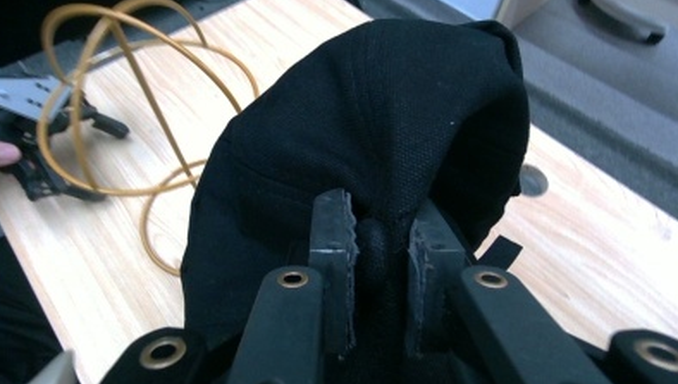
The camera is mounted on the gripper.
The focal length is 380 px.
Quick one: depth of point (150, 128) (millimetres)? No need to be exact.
503 millimeters
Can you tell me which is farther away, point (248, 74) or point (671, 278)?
point (248, 74)
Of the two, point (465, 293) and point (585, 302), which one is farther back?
point (585, 302)
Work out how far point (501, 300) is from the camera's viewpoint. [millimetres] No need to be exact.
64 millimeters
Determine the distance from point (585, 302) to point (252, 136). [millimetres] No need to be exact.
415 millimeters
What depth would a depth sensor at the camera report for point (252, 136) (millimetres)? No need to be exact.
135 millimeters
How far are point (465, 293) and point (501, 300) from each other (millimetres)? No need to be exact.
6 millimeters
